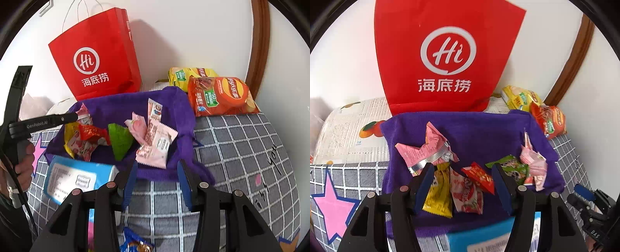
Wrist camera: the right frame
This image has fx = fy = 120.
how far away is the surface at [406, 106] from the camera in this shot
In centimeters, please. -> 21.5 centimeters
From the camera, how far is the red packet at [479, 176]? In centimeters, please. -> 15.7 centimeters
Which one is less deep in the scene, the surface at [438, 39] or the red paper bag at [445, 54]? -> The surface at [438, 39]
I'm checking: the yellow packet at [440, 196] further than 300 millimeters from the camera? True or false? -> False
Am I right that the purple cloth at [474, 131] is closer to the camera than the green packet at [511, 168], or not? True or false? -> False
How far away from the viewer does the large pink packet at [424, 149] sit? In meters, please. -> 0.155 meters
